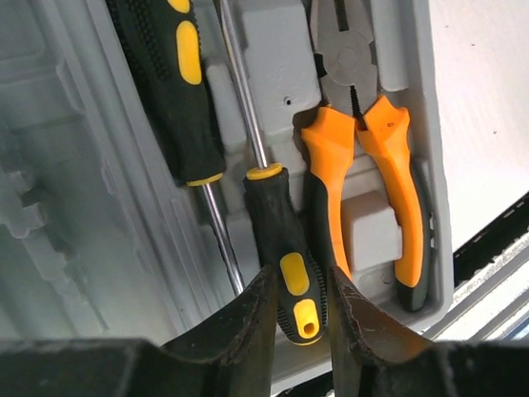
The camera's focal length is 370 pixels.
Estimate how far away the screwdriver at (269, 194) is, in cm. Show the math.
Physical size ~ 13.1 cm
Edge pixels: (223, 34), (312, 342)
Apparent size = sqrt((312 - 223)**2 + (342 - 34)**2) = 321 px
Distance from the camera = focal length * physical size / apparent size = 370 * 13.1 / 321 = 15.1 cm
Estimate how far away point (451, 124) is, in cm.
19.0
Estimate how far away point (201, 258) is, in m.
0.151
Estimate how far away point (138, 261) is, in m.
0.147
